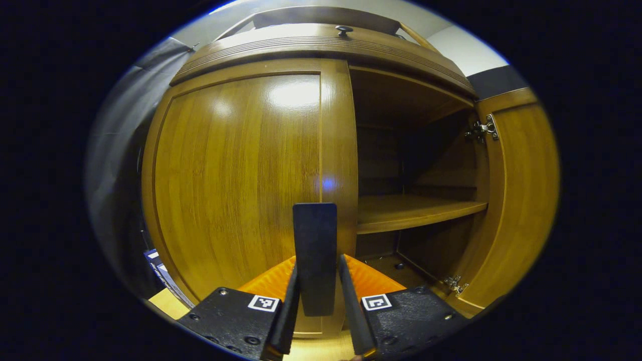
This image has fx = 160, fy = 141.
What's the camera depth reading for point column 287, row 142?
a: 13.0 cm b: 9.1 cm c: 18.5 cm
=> a: 13.0 cm
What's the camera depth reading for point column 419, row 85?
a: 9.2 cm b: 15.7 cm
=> b: 15.7 cm
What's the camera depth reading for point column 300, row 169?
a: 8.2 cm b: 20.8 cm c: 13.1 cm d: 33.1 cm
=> c: 13.1 cm
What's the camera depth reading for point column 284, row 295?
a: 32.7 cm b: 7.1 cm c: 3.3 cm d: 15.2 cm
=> b: 7.1 cm
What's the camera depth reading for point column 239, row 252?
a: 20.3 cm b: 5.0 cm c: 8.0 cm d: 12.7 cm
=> d: 12.7 cm
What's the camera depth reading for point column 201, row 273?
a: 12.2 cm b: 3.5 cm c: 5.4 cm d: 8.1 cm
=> a: 12.2 cm
